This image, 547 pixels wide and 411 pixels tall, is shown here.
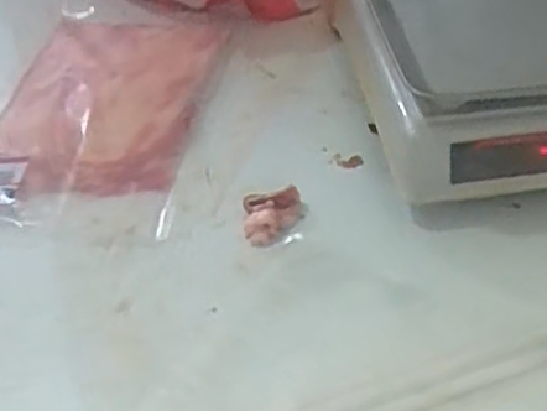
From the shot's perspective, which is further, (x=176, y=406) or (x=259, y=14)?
(x=259, y=14)

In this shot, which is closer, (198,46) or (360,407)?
(360,407)

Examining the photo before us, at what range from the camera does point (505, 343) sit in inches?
19.90

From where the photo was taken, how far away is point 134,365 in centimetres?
51.8

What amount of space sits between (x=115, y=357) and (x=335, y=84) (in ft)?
1.116

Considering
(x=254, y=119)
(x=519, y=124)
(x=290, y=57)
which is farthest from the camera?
(x=290, y=57)

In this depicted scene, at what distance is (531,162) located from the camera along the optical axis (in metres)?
0.567

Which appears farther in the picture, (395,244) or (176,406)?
(395,244)

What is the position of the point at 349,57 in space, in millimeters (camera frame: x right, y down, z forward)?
(74, -143, 733)

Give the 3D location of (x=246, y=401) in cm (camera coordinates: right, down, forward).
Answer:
(-1.6, 12.4, 48.7)

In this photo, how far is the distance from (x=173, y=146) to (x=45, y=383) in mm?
221

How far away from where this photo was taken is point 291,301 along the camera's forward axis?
1.766ft

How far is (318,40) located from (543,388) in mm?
447

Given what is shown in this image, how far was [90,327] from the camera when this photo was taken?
1.797ft

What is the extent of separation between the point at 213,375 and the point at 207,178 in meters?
0.185

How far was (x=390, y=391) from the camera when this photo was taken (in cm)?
48.4

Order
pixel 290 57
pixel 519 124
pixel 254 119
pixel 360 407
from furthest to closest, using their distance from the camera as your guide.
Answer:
pixel 290 57 > pixel 254 119 > pixel 519 124 > pixel 360 407

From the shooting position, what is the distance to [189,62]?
0.718 m

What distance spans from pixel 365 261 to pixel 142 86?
25.8cm

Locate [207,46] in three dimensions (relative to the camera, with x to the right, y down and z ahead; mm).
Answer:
(-63, -153, 742)

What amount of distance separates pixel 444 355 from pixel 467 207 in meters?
0.133

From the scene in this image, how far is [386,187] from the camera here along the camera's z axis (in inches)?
24.01

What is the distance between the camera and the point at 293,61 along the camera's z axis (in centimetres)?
76.3
